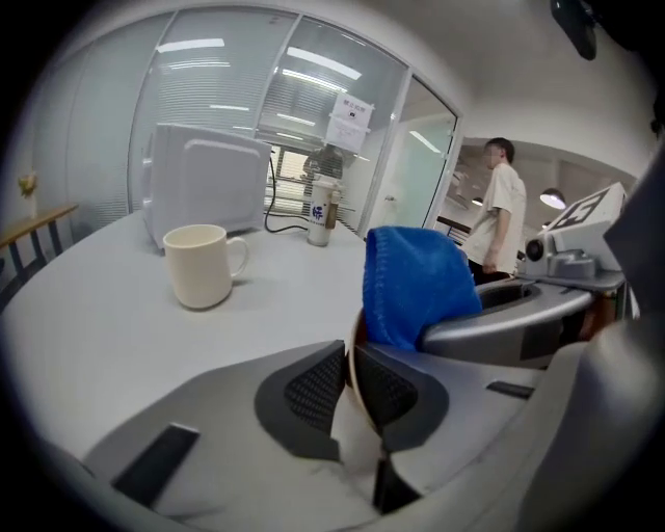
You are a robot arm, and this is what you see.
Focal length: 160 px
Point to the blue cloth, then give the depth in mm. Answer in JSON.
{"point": [416, 283], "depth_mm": 79}
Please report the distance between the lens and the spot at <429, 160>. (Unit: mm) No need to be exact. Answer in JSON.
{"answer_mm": 1567}
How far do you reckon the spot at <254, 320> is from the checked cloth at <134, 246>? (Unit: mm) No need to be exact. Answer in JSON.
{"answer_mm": null}
